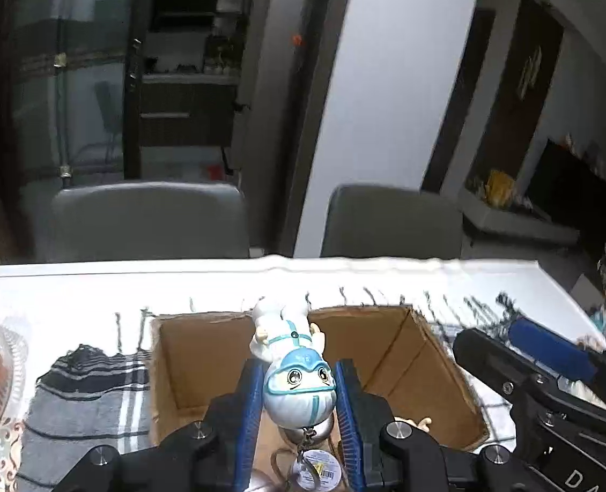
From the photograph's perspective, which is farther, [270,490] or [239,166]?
[239,166]

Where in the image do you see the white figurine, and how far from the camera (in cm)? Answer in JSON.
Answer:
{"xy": [297, 377], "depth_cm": 10.2}

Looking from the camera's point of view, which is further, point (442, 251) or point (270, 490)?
point (442, 251)

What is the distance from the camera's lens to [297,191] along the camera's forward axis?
144.3 centimetres

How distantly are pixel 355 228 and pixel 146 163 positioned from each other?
101.12 inches

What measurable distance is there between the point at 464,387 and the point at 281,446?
0.19m

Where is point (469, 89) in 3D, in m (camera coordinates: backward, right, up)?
(-2.469, 1.484, 1.458)

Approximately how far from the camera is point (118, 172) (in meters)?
1.27

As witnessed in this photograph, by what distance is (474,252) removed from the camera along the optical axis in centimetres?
241.7

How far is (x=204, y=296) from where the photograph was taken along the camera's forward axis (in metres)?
0.47

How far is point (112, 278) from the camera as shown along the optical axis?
0.46 m

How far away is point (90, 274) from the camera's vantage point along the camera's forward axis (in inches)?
17.84

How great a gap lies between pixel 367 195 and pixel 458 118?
2607mm

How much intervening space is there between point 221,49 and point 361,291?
10.606 feet

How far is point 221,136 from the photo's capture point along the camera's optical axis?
3002mm

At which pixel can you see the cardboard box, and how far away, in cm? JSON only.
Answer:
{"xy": [206, 366], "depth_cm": 26.8}

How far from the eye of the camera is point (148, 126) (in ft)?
8.98

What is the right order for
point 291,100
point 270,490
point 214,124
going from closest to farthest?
point 270,490
point 291,100
point 214,124

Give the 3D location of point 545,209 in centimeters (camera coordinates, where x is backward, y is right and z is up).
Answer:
(-269.2, 246.2, 45.1)
